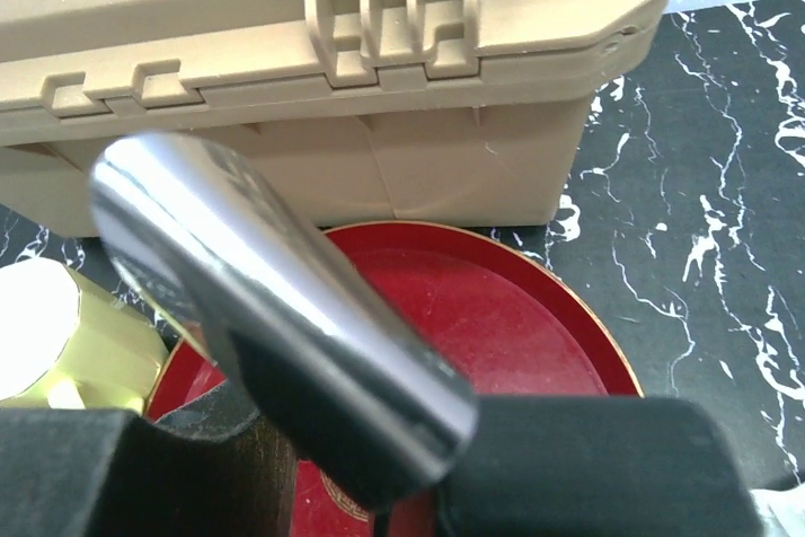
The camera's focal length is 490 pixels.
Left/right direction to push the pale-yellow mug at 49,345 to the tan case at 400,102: right.
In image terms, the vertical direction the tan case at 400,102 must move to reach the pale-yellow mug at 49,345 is down.
